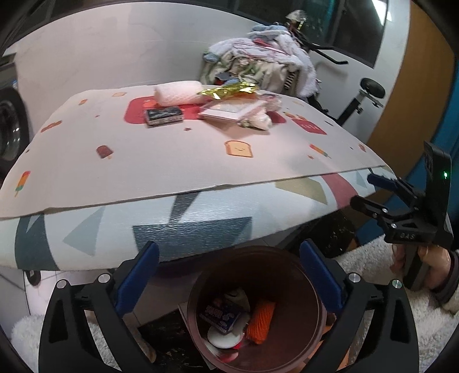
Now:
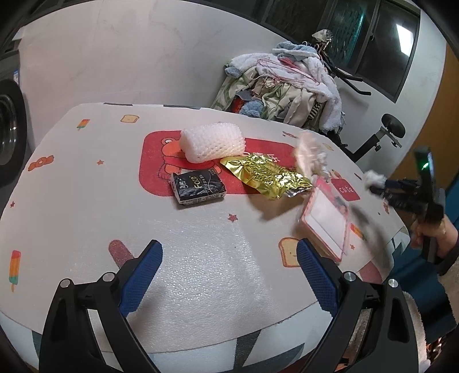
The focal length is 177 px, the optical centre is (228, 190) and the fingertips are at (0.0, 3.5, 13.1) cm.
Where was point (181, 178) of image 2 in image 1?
[151, 111]
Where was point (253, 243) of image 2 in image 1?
[202, 141]
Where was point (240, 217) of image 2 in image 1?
[194, 129]
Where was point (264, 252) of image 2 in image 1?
[211, 146]
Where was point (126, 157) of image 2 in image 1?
[116, 111]
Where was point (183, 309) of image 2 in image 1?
[139, 175]
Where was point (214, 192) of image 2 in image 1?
[174, 114]
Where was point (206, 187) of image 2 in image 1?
[168, 112]
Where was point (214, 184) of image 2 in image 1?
[175, 110]
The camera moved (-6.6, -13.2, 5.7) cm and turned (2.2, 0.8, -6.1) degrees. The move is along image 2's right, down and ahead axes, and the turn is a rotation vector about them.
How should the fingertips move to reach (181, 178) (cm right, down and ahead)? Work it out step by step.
Match in image 1: (151, 111)
Lens distortion: too large to triangulate
Depth by eye ≈ 22.1 cm
Right of the camera = (x − centre x) × depth ÷ focal length = (181 − 228) × 22.1 ÷ 177 = -5.9 cm
Down from the camera = (y − centre y) × depth ÷ focal length = (178 − 190) × 22.1 ÷ 177 = -1.5 cm
From the fingertips = (right, down, depth) − fingertips = (-5.9, -1.5, 22.1) − (0.0, 3.5, 13.1) = (-5.9, -5.0, 9.0) cm
Between the fingers? no
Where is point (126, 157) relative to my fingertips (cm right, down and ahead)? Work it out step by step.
Match in image 1: (116, 111)
Lens distortion: too large to triangulate
Depth by eye ≈ 24.4 cm
Right of the camera ≈ -16.0 cm
Down from the camera ≈ -5.3 cm
From the fingertips = (right, down, depth) − fingertips = (-16.0, -5.3, 24.4) − (0.0, 3.5, 13.1) = (-16.0, -8.8, 11.3) cm
Between the fingers? no
